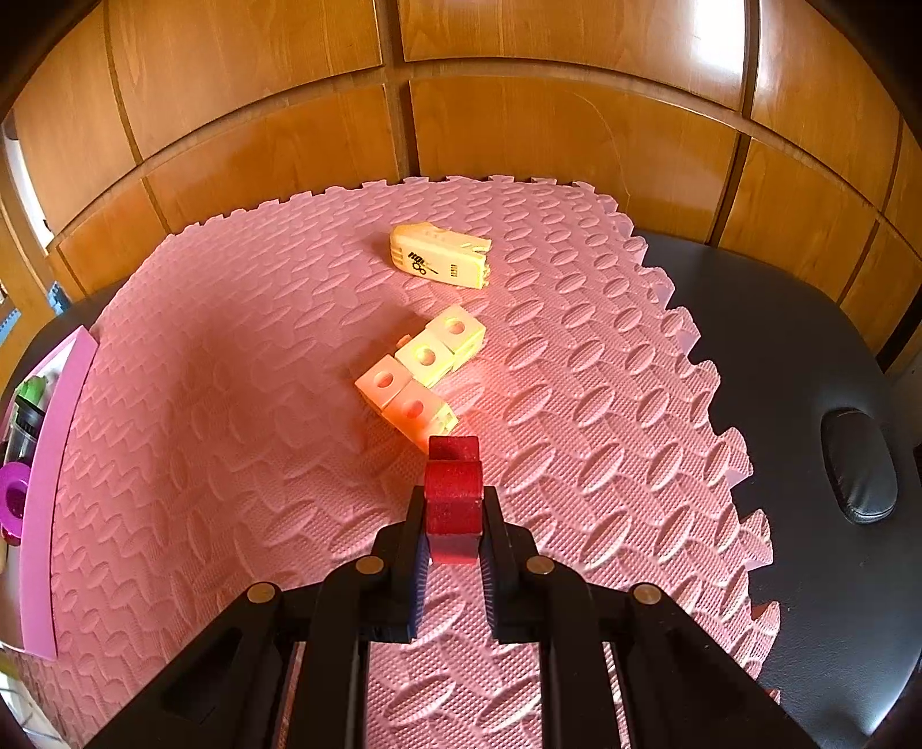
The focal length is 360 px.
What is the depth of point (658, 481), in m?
0.13
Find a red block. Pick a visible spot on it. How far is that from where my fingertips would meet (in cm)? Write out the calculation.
Where the fingertips would meet: pixel (456, 499), depth ≈ 12.9 cm
Red block: pixel (443, 448), depth ≈ 10.9 cm
Forward = object depth - fingertip depth = 10.9 - 12.9 = -2.0 cm
Right of the fingertips ≈ -0.4 cm
Down from the fingertips ≈ -2.2 cm
Straight-line distance = √(forward² + right² + down²) = √((-2.0)² + (-0.4)² + (-2.2)²) = 3.0 cm
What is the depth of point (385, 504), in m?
0.13
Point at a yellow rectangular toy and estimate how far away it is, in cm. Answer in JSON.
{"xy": [427, 250], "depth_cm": 19.2}
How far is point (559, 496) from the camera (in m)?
0.13
